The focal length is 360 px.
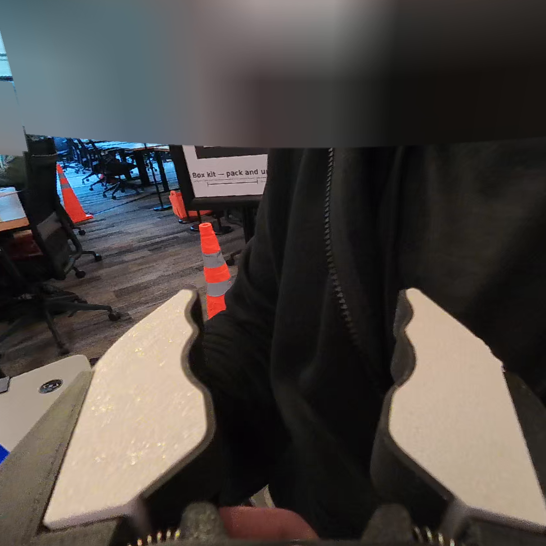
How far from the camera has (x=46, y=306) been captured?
2.265 metres

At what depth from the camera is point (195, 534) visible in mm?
52

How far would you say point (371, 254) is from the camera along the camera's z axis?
210 mm

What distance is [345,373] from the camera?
0.731 ft

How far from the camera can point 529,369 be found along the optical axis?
0.134 metres

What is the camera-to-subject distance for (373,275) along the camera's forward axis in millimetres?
207

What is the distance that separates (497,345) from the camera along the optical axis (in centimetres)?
14.6
